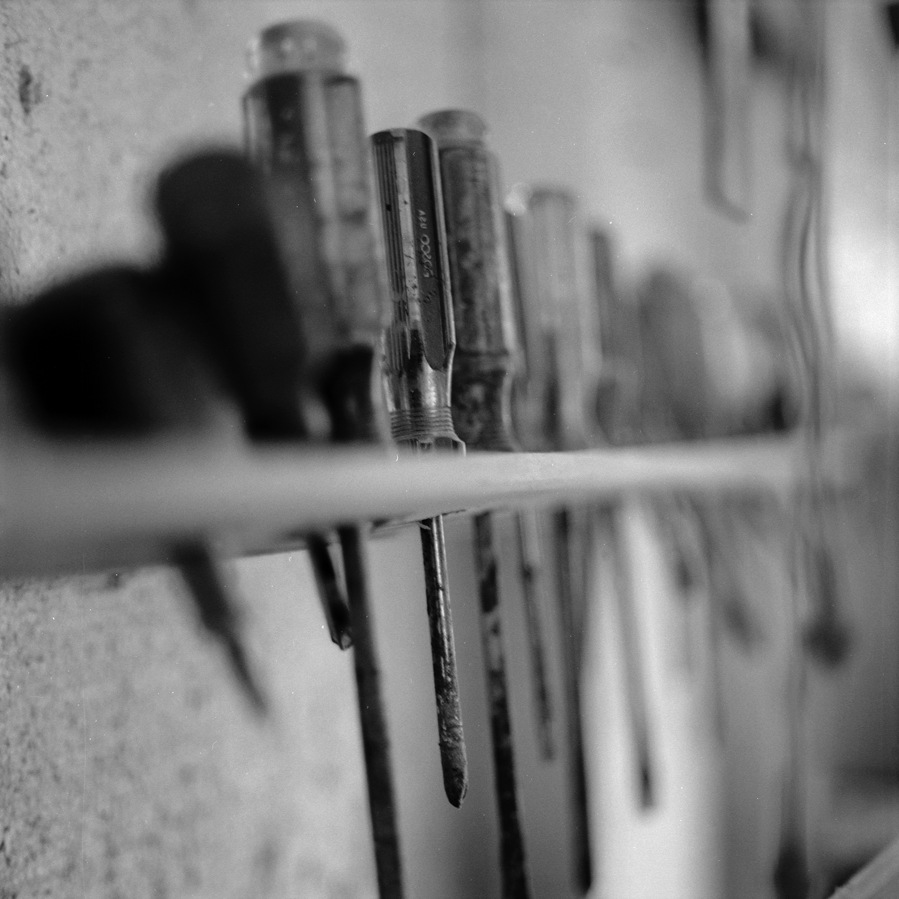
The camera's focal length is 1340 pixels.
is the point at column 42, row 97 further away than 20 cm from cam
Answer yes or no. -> Yes
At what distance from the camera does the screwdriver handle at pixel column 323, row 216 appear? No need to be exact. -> 35 cm
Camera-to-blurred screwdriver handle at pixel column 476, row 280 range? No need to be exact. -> 39 cm
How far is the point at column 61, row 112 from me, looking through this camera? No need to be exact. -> 36 cm
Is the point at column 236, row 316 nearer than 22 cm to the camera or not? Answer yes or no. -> No
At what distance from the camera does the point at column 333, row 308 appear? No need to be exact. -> 35 cm
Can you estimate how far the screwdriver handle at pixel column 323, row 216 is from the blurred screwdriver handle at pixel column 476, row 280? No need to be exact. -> 6 cm
